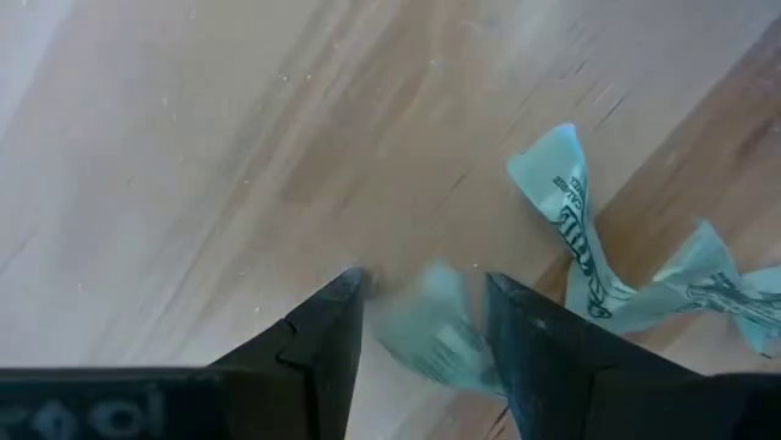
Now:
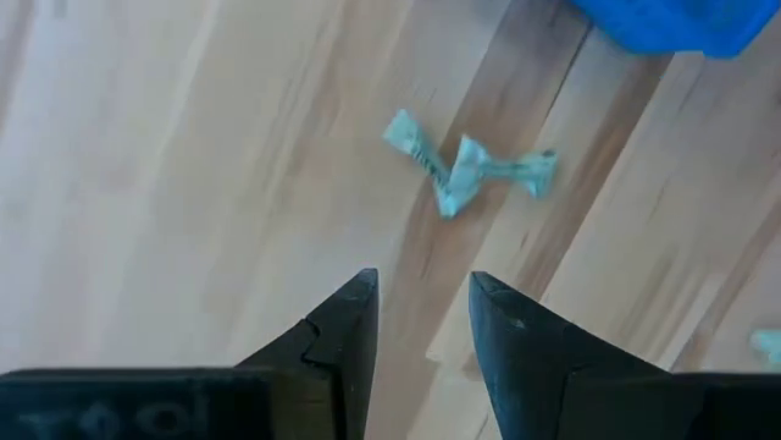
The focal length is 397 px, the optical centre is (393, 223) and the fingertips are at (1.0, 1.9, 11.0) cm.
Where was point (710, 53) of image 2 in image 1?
out of view
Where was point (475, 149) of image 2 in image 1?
[714, 256]
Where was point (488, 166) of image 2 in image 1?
[722, 293]
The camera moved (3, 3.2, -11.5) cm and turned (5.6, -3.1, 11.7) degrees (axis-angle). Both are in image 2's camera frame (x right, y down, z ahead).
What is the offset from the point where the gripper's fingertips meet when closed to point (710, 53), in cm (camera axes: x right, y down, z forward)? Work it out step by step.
In image 1: out of view, so can't triangulate
Depth ≈ 14.9 cm
Right of the camera ≈ 12.1 cm
Down from the camera ≈ -6.5 cm
Offset = (right, down, depth) - fingertips = (12.1, -6.5, 14.9) - (1.0, 1.9, 11.0) = (11.1, -8.4, 3.9) cm
If I closed now, would that point be between the fingertips? no
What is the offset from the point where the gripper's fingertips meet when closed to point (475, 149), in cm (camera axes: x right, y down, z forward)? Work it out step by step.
In image 1: (714, 256)
Lens distortion: small
Corrected for the turn = (714, 256) rotated by (-5.6, 3.1, -11.7) degrees = (757, 226)
Shift in x = 757 - 475 = 282 px
Pixels from centre = 757 - 393 = 364 px
Depth = (focal length × move right - pixels from centre × move ahead) / shift = (397 × 3 - 364 × (-11.5)) / 282 = (1191 - (-4186)) / 282 = 5377 / 282 = 19.1 cm
Right of the camera = (x - centre x) × depth / focal length = (475 - 393) × 19.1 / 397 = 3.9 cm
Down from the camera = (y - centre y) × depth / focal length = (149 - 223) × 19.1 / 397 = -3.6 cm
Offset = (right, down, depth) - fingertips = (3.9, -3.6, 19.1) - (1.0, 1.9, 11.0) = (2.9, -5.5, 8.1) cm
If I closed now, would that point be between the fingertips? no
